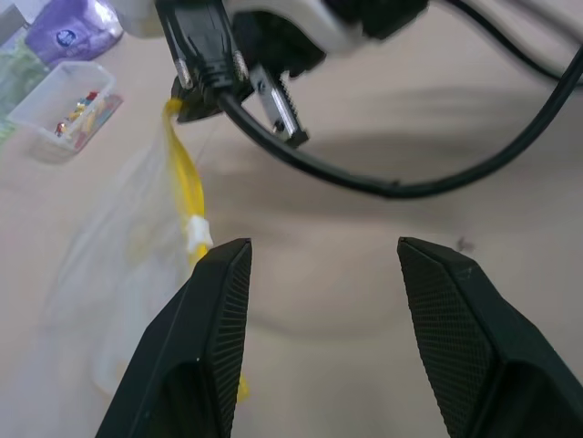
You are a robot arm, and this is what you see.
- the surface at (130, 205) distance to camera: 0.256m
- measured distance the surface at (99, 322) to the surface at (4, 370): 0.073m
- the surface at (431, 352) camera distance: 0.081m
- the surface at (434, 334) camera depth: 0.080m
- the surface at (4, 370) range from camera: 0.217m
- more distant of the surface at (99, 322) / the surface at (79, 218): the surface at (79, 218)
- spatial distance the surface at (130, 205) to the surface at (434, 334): 0.233m
